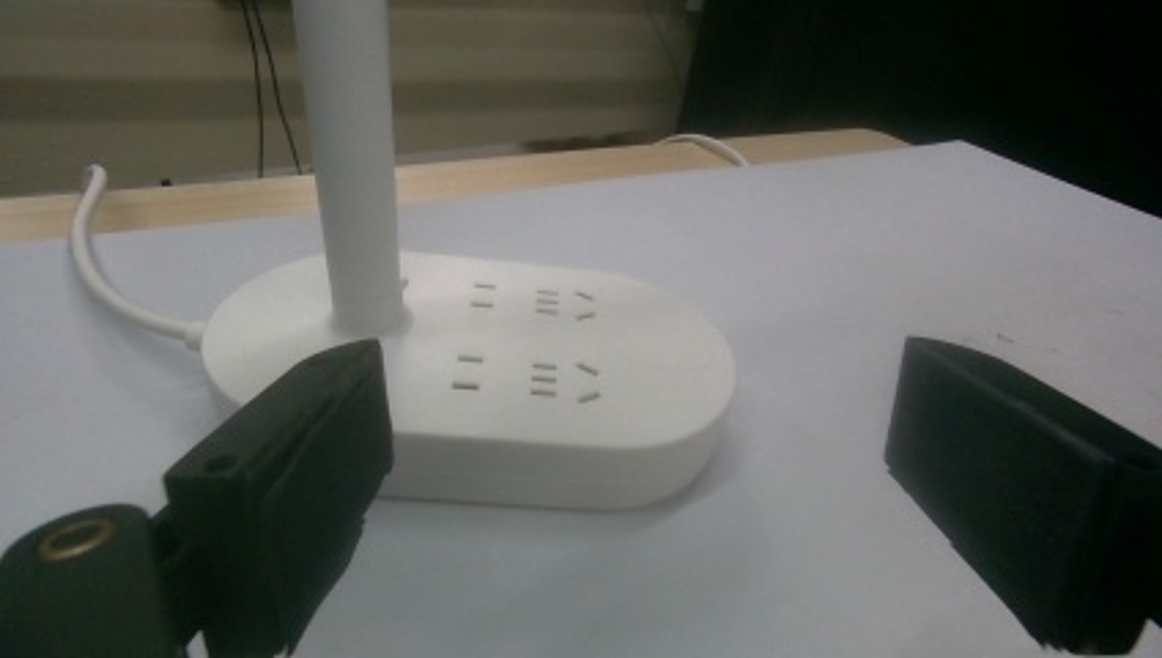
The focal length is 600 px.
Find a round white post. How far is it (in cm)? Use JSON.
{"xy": [341, 28], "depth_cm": 14.3}
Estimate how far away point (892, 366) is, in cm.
27.3
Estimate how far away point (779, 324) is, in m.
0.29
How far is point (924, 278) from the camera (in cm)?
34.7
